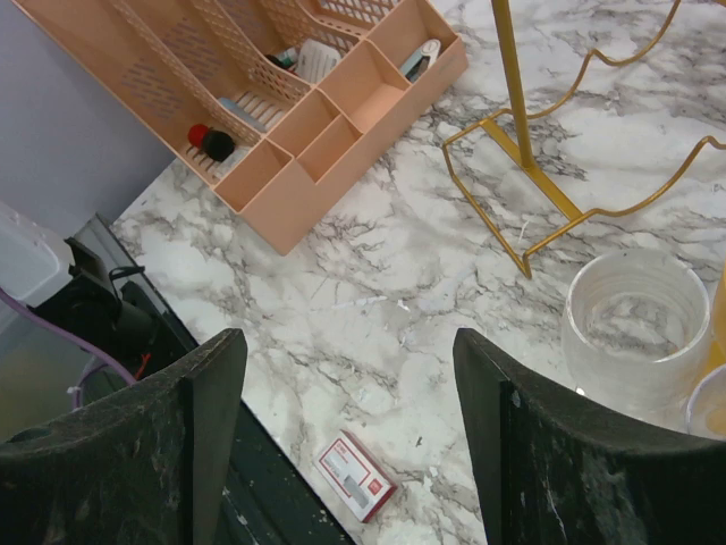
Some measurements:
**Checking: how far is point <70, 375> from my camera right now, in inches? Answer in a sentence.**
The camera sees point <70, 375> at a depth of 24.6 in.

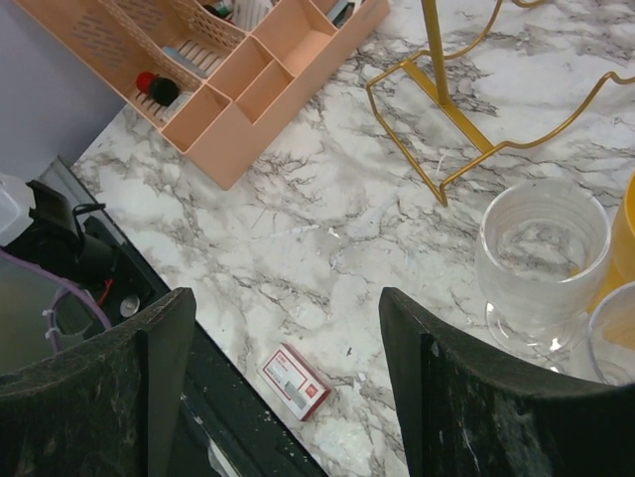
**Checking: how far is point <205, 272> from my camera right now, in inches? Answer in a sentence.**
The camera sees point <205, 272> at a depth of 20.3 in.

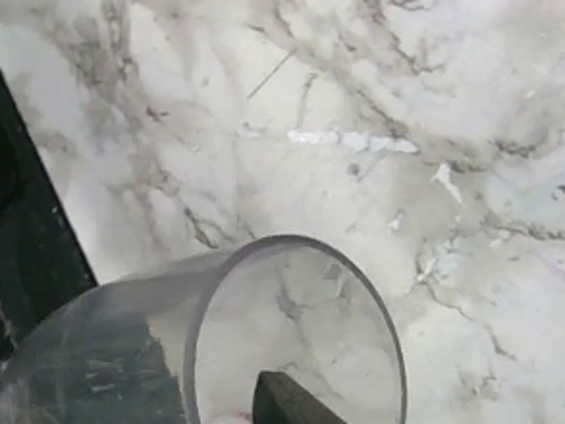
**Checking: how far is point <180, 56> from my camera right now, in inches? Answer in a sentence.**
The camera sees point <180, 56> at a depth of 17.0 in.

